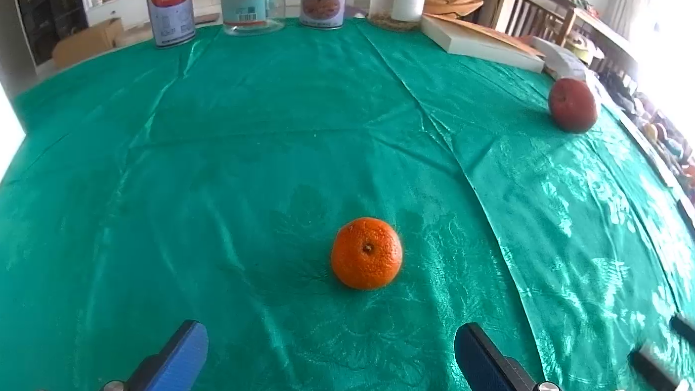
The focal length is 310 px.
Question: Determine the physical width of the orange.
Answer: Around 3.2 centimeters, I'd say.

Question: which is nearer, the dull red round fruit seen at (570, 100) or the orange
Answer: That's the orange.

